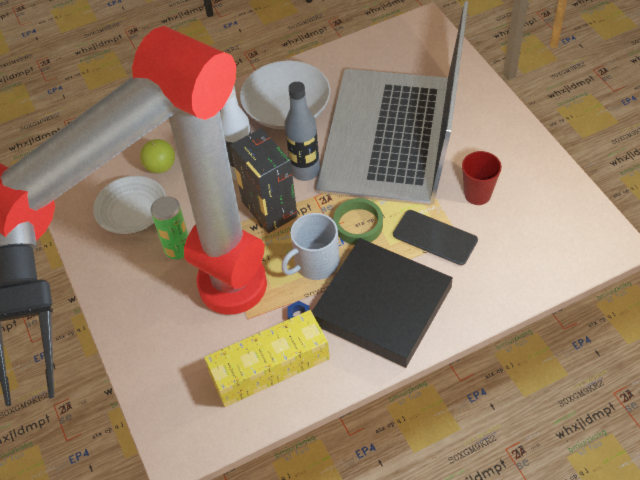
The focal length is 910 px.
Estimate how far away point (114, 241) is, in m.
1.747
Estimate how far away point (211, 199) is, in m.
1.405
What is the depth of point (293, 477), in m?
2.367
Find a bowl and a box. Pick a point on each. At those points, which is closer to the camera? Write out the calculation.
Bowl: at (273, 91), depth ≈ 194.5 cm
Box: at (264, 180), depth ≈ 161.1 cm
Compare the depths: 161.1 < 194.5
Answer: box
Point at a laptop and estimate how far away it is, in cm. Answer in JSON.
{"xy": [391, 133], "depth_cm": 184.8}
